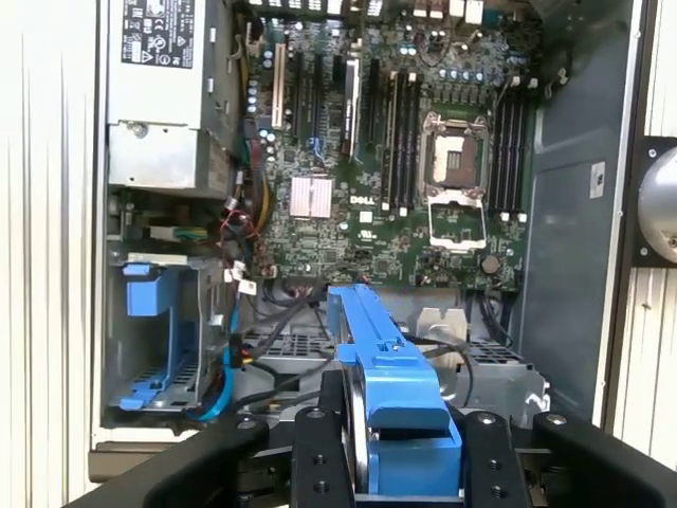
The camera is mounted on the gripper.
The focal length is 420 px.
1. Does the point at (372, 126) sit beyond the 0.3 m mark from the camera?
yes
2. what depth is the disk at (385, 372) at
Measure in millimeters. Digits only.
110
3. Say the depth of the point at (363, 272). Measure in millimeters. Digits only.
480
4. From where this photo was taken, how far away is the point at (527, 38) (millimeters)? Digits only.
470
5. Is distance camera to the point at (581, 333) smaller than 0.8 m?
yes
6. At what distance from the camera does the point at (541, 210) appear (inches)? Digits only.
18.2
